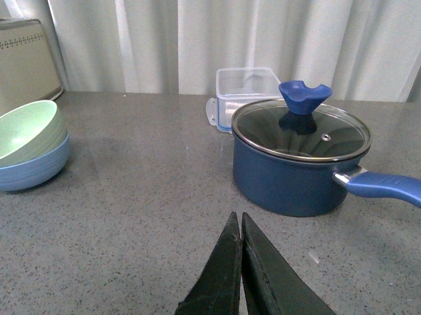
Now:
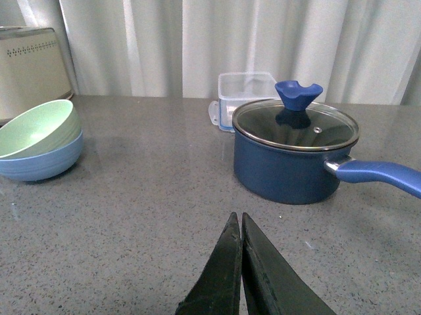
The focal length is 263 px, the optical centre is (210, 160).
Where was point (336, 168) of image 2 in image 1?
[347, 180]
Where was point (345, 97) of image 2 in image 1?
[349, 93]
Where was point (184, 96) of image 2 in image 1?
[180, 92]
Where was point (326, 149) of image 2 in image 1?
[335, 159]
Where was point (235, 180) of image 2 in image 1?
[234, 189]
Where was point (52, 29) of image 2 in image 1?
[38, 20]
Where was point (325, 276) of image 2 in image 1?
[335, 304]
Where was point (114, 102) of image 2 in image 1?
[107, 99]
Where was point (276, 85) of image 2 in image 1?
[280, 86]
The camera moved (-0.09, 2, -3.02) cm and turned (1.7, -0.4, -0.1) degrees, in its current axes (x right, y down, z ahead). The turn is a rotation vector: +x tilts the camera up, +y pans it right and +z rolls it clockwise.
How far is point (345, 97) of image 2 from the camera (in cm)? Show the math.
In image 1: (349, 93)
Lens distortion: small
Corrected for the turn = (349, 93) rotated by (-1.7, 0.4, 0.1) degrees = (350, 101)
Shift in x = 350 − 345 = 5 px, too small to triangulate
Estimated depth ≈ 71.9 cm
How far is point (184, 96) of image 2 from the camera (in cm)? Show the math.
In image 1: (180, 92)
Lens distortion: small
Corrected for the turn = (180, 92) rotated by (-1.7, 0.4, 0.1) degrees = (182, 100)
Shift in y = 100 − 96 = 4 px, too small to triangulate
Estimated depth ≈ 73.7 cm
